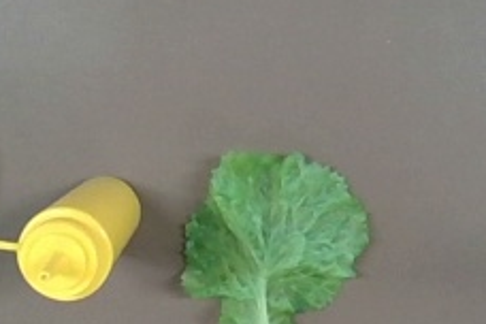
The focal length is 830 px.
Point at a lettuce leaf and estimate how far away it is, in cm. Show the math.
Pixel: (278, 233)
Edge pixels: (186, 240), (325, 304)
Apparent span = √((325 - 186)² + (304 - 240)²) = 153 px
Real span ≈ 10.1 cm
Distance from the camera = focal length × real span / apparent span = 830 × 10.1 / 153 = 54.8 cm
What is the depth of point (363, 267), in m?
0.55
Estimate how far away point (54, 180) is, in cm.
54.7
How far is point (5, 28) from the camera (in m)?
0.53
